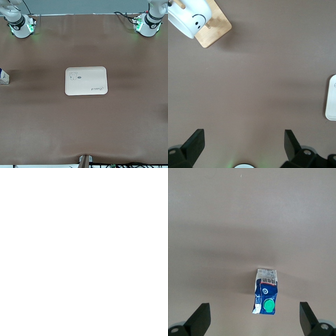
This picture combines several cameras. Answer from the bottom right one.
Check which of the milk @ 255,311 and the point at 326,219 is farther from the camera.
The point at 326,219
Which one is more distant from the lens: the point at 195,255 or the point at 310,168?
The point at 195,255
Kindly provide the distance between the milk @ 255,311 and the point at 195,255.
~13 inches
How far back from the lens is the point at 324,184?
~21 inches
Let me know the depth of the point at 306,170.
~21 inches
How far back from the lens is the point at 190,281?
~26 inches
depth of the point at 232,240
~24 inches
